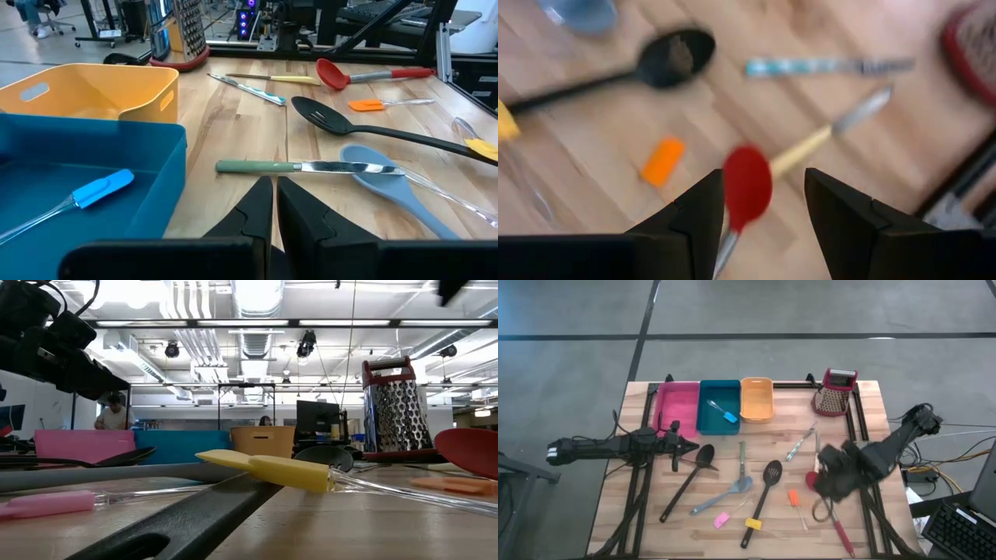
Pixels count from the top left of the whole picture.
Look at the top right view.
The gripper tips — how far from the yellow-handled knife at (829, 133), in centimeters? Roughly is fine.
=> Around 23 cm
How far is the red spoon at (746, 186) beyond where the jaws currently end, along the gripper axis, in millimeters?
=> Around 174 mm
